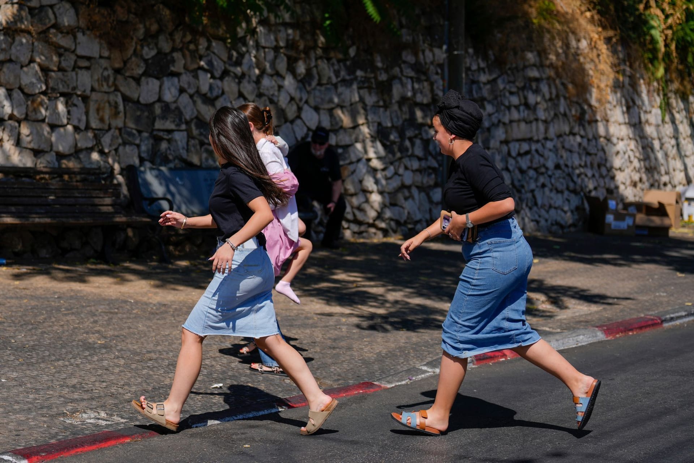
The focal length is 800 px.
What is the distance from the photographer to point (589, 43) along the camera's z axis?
59.9 feet

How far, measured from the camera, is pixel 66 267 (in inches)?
355

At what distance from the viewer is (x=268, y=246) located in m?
5.24

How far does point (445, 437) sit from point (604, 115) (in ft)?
52.5

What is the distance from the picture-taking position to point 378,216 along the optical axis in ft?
44.3

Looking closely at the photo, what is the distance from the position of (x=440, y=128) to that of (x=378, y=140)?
30.2 feet

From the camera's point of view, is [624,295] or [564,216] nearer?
[624,295]

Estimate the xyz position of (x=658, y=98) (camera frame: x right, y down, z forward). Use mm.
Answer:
(8345, -3561, 21328)

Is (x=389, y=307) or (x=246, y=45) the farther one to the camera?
(x=246, y=45)

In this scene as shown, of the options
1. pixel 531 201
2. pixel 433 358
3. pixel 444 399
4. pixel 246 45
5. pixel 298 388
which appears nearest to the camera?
pixel 444 399

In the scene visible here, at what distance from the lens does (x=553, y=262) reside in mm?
11773

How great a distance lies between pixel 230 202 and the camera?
4148 millimetres

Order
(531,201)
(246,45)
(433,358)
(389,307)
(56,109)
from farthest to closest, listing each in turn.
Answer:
1. (531,201)
2. (246,45)
3. (56,109)
4. (389,307)
5. (433,358)

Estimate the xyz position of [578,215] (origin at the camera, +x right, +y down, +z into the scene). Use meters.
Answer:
(5.11, -0.34, 17.59)

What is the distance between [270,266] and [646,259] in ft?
31.9

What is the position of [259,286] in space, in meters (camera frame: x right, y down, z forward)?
(-0.46, 0.29, 4.17)

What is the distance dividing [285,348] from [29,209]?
5.70 meters

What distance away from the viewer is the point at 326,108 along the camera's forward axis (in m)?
12.8

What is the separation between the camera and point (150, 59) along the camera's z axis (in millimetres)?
10539

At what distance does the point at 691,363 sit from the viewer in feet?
19.8

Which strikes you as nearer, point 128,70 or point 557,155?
point 128,70

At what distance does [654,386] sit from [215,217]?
3.19 m

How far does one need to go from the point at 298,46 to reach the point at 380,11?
1.37 metres
